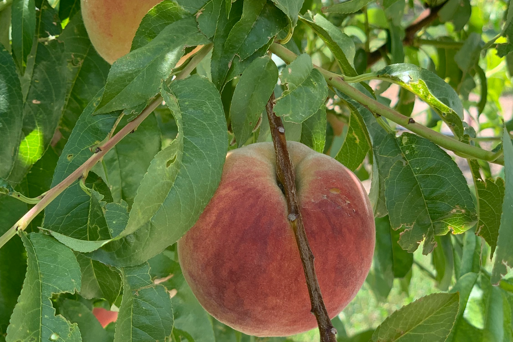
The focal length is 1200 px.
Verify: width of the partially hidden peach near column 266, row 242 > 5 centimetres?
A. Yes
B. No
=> A. Yes
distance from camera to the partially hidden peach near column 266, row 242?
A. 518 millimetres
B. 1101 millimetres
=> A. 518 millimetres
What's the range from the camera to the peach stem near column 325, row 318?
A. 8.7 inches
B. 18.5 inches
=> B. 18.5 inches
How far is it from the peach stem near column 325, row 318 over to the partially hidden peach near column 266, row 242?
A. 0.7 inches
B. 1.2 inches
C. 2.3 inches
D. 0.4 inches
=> C. 2.3 inches
